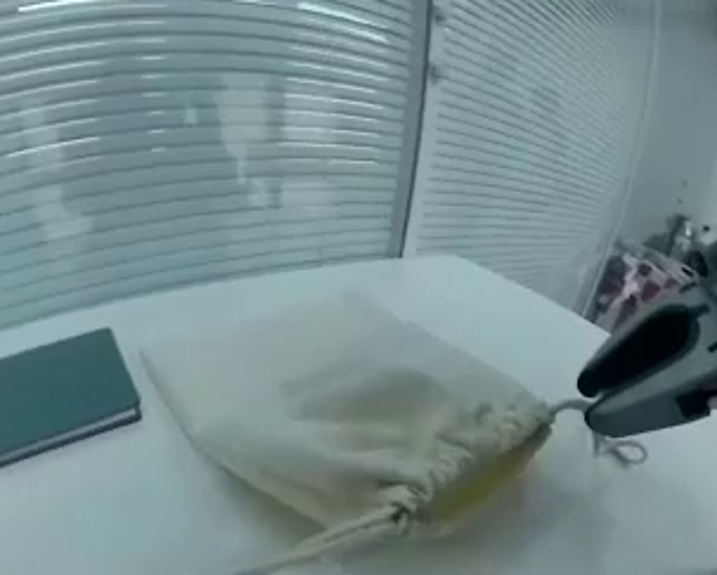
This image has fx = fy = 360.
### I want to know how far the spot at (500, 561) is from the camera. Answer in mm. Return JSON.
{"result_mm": 160}

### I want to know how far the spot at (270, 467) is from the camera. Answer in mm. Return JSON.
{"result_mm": 178}

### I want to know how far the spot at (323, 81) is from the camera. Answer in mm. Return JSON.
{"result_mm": 501}

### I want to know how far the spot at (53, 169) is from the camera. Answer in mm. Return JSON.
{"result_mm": 320}

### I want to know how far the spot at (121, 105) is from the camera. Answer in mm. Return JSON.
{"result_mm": 353}

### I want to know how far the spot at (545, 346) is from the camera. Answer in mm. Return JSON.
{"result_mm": 433}

